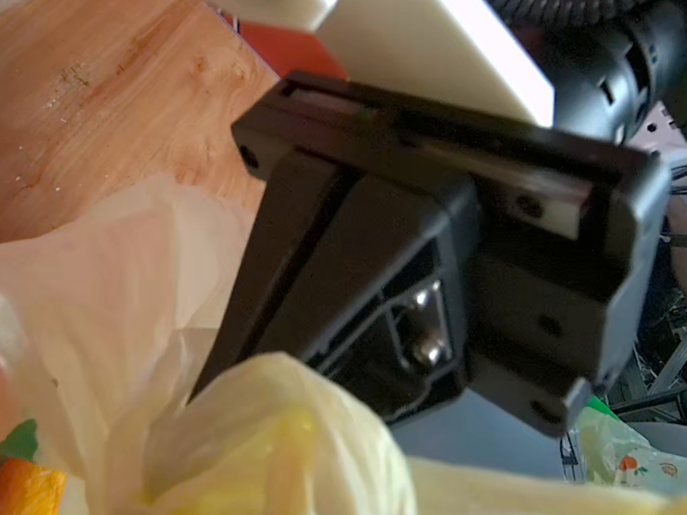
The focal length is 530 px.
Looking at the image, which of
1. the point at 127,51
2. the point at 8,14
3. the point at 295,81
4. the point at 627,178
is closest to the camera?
the point at 627,178

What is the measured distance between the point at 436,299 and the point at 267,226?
4.1 cm

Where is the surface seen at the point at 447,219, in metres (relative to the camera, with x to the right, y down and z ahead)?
(0.020, -0.007, 0.112)

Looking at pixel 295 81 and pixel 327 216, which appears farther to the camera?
pixel 295 81

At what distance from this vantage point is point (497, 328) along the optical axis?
0.460 ft

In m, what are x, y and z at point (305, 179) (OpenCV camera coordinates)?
(-0.010, -0.017, 0.124)

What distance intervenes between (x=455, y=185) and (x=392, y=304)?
0.087 ft

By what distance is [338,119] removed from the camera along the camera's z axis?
130 millimetres

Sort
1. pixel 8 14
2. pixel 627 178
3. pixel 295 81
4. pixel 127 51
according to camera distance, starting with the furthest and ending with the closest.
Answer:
pixel 127 51
pixel 8 14
pixel 295 81
pixel 627 178

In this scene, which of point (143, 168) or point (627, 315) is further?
point (143, 168)

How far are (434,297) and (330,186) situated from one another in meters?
0.033

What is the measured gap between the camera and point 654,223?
0.115 metres

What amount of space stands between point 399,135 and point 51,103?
0.364m

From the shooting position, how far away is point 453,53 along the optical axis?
0.338 feet

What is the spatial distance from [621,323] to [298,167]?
79 millimetres

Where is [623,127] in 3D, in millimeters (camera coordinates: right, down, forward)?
(75, -33, 157)

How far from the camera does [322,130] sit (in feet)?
0.425

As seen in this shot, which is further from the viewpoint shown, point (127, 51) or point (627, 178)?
point (127, 51)

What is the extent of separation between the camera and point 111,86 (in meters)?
0.441

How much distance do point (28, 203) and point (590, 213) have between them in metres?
0.347

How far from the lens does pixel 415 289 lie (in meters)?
0.115

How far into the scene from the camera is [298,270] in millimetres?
118

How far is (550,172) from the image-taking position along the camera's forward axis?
115 millimetres
